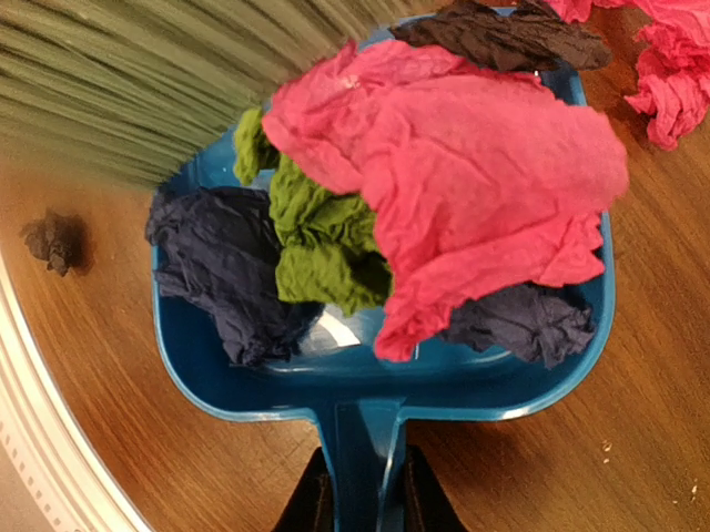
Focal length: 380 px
Prompt: Is point (122,397) in front of point (373,262), as seen from the camera? Answer yes or no.
Response: No.

Prompt: Is point (363,264) in front of point (466,44), as seen from the camera? Answer yes or no.
Response: No.

Prompt: Is the camera more than 37 mm away from point (198,226)? Answer yes or no.
Response: Yes.

Prompt: point (577,503) further than 40 mm from cam
Answer yes or no.
Response: Yes.

